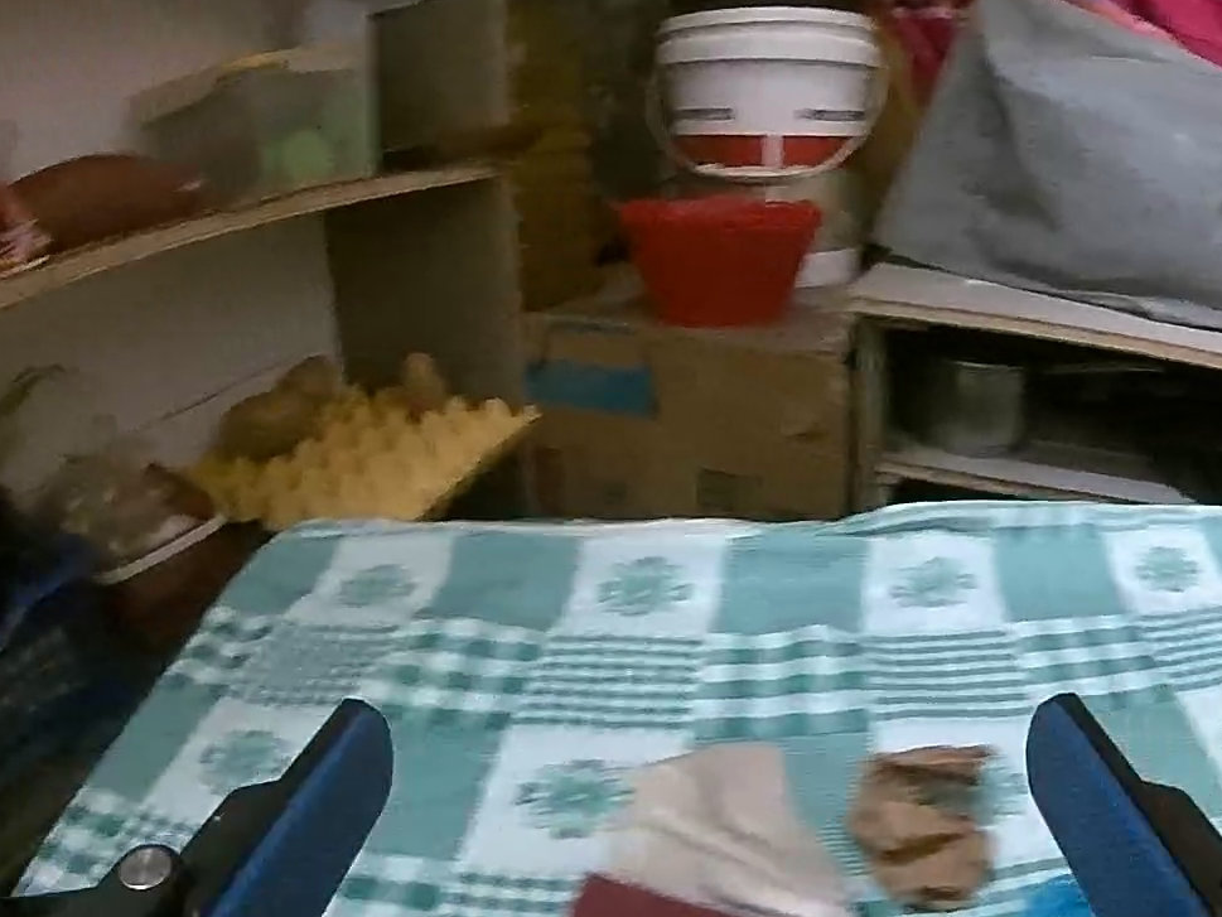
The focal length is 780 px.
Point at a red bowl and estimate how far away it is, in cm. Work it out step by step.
Position in the image: (719, 255)
Endpoints: (634, 269), (810, 250)
Size in the image = √((810 − 634)² + (269 − 250)²) = 177 px
Physical size ≈ 19.2 cm
Distance from the camera = focal length × physical size / size in the image = 780 × 19.2 / 177 = 84.6 cm
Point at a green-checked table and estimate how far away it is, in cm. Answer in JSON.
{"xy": [479, 646], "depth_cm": 38.4}
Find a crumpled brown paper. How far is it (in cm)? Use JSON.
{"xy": [927, 829], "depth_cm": 25.0}
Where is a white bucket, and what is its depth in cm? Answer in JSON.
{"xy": [769, 91], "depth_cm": 87.8}
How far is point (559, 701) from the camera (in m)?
0.35
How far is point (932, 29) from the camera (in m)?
1.00
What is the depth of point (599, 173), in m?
1.04
